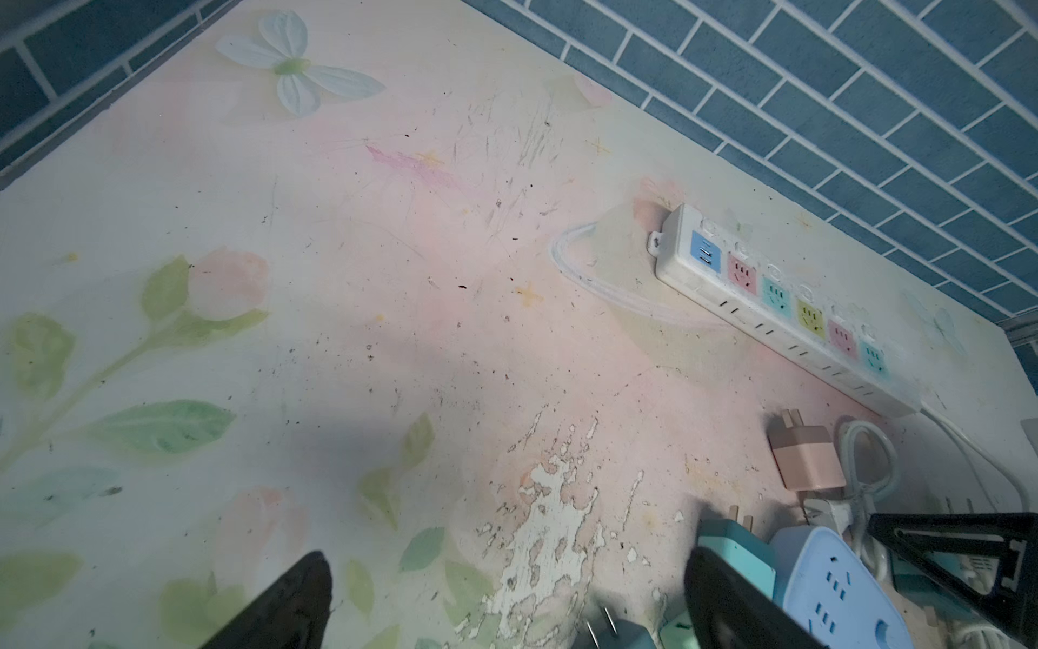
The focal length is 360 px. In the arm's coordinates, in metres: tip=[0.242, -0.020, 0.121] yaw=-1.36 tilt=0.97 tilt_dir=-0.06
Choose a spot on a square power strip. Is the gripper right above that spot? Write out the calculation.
Square power strip: at (708, 264)
Where the gripper would land: (427, 546)
Offset right in the picture: about 0.223 m
Offset up in the picture: about 0.208 m
Picture right, in the arm's axes = (cos(yaw), sin(yaw)) = (cos(-1.36), sin(-1.36)) = (0.209, -0.978)
Picture up, in the arm's axes = (-sin(yaw), cos(yaw)) = (0.978, 0.209)
Move = offset right * picture right + offset up * picture up = 0.223 * (0.209, -0.978) + 0.208 * (0.978, 0.209) = (0.250, -0.175) m
Goal = tip + move = (0.242, -0.020) + (0.250, -0.175) = (0.492, -0.195) m
Distance to move = sqrt(0.250^2 + (-0.175)^2) = 0.305 m
Lined up (within 0.02 m)? 0.305 >= 0.02, so no
